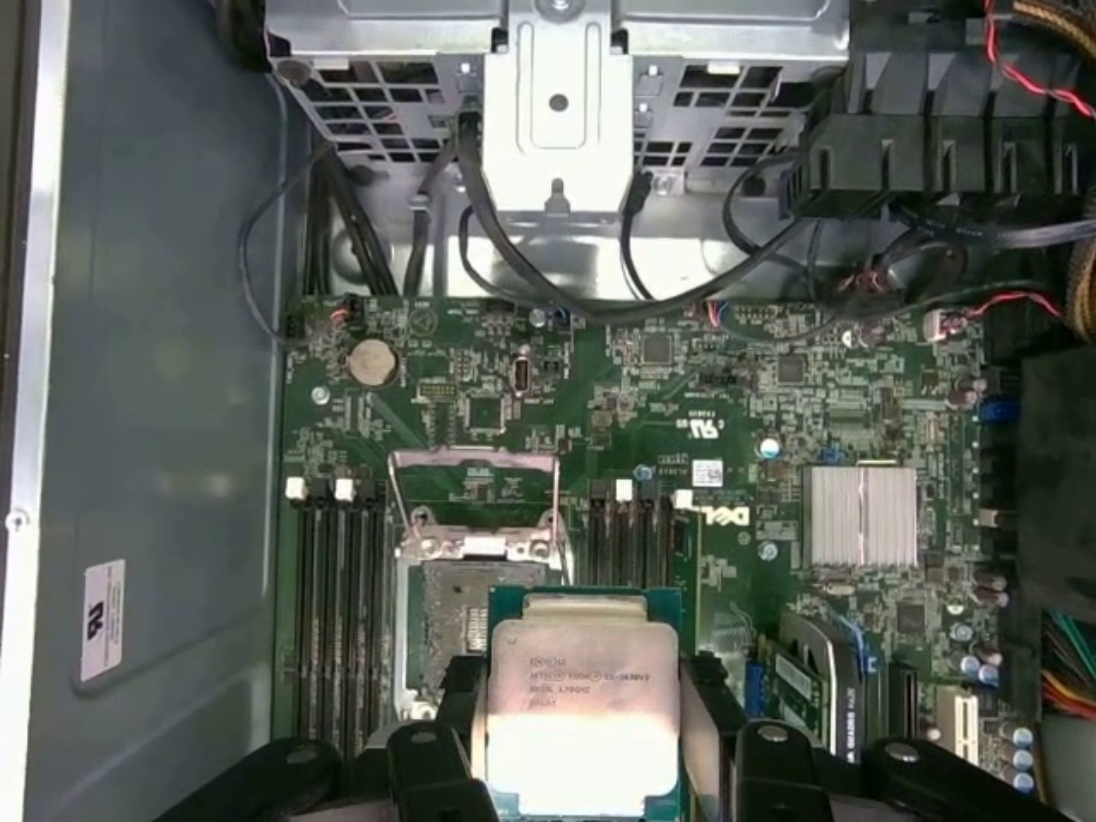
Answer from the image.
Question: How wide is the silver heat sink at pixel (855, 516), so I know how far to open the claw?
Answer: 46 millimeters

